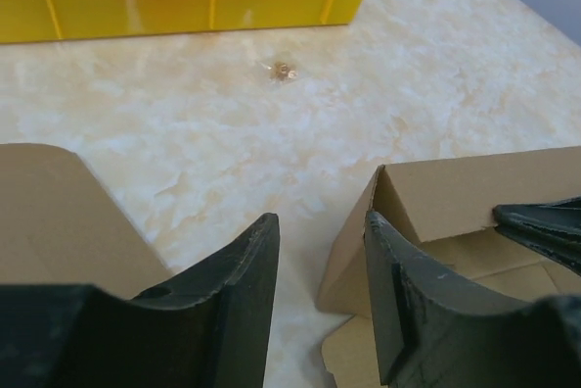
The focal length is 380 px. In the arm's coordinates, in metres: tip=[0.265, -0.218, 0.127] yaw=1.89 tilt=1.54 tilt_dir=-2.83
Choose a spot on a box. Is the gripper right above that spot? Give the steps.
Box: at (440, 201)
Where the gripper would land: (272, 314)
Error right in the picture ≈ 0.073 m
Error up in the picture ≈ 0.039 m
Picture right, in the arm's axes = (cos(yaw), sin(yaw)) = (cos(1.89), sin(1.89)) = (-0.314, 0.949)
Picture up, in the arm's axes = (-sin(yaw), cos(yaw)) = (-0.949, -0.314)
Move = error right × picture right + error up × picture up = 0.073 × (-0.314, 0.949) + 0.039 × (-0.949, -0.314) = (-0.060, 0.057) m
Target = tip + move = (0.265, -0.218) + (-0.060, 0.057) = (0.205, -0.161) m
Length of the move = √((-0.060)² + 0.057²) = 0.083 m
Lined up (within 0.02 m)? 0.083 ≥ 0.02, so no
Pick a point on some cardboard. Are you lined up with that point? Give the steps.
Cardboard: at (64, 230)
Where the gripper would land: (272, 314)
Error right in the picture ≈ -0.129 m
Error up in the picture ≈ 0.032 m
Picture right, in the arm's axes = (cos(yaw), sin(yaw)) = (cos(1.89), sin(1.89)) = (-0.314, 0.949)
Picture up, in the arm's axes = (-sin(yaw), cos(yaw)) = (-0.949, -0.314)
Move = error right × picture right + error up × picture up = -0.129 × (-0.314, 0.949) + 0.032 × (-0.949, -0.314) = (0.010, -0.132) m
Target = tip + move = (0.265, -0.218) + (0.010, -0.132) = (0.275, -0.350) m
Length of the move = √(0.010² + (-0.132)²) = 0.132 m
Lined up (within 0.02 m)? 0.132 ≥ 0.02, so no
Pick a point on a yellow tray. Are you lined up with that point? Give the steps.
Yellow tray: at (44, 5)
Where the gripper would land: (272, 314)
Error right in the picture ≈ -0.195 m
Error up in the picture ≈ 0.189 m
Picture right, in the arm's axes = (cos(yaw), sin(yaw)) = (cos(1.89), sin(1.89)) = (-0.314, 0.949)
Picture up, in the arm's axes = (-sin(yaw), cos(yaw)) = (-0.949, -0.314)
Move = error right × picture right + error up × picture up = -0.195 × (-0.314, 0.949) + 0.189 × (-0.949, -0.314) = (-0.118, -0.244) m
Target = tip + move = (0.265, -0.218) + (-0.118, -0.244) = (0.147, -0.462) m
Length of the move = √((-0.118)² + (-0.244)²) = 0.271 m
Lined up (within 0.02 m)? 0.271 ≥ 0.02, so no
